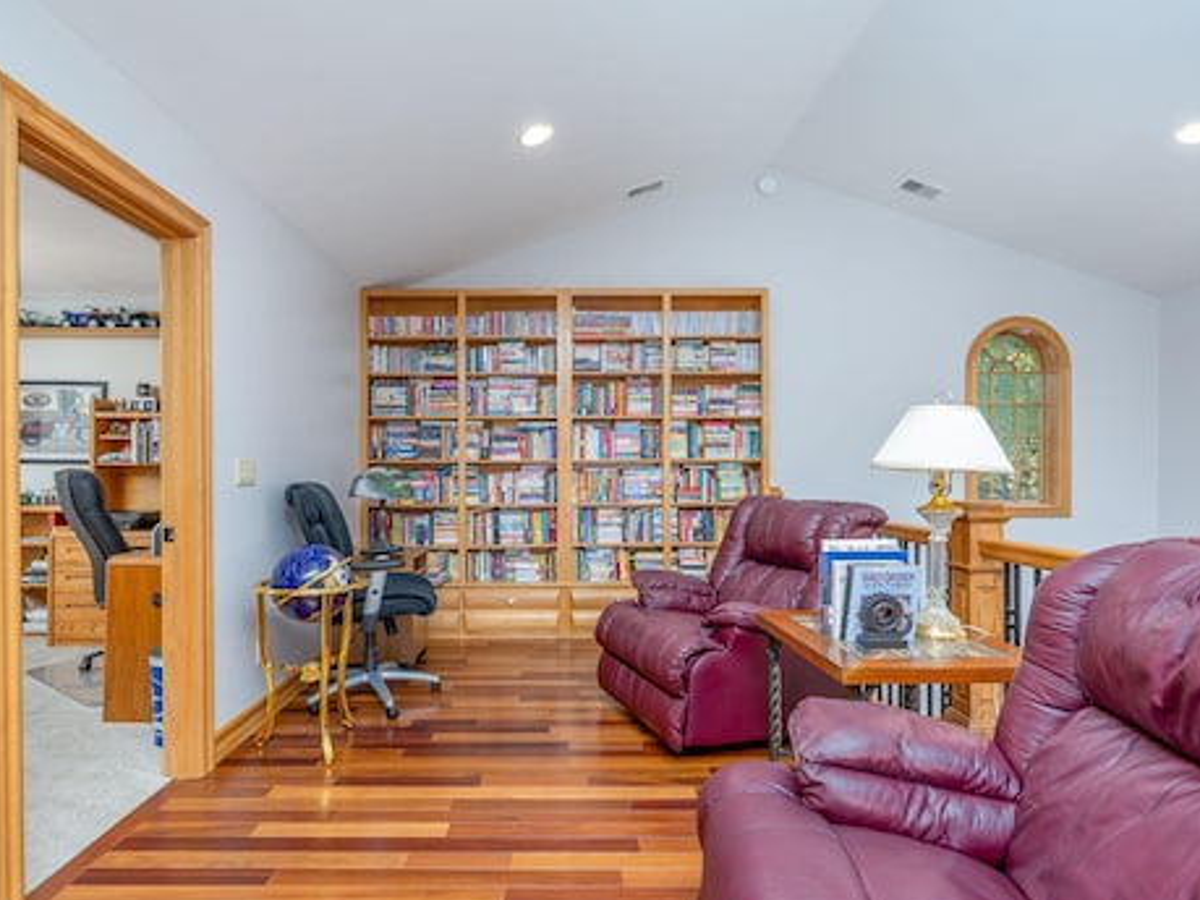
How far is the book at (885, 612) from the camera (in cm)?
244.5
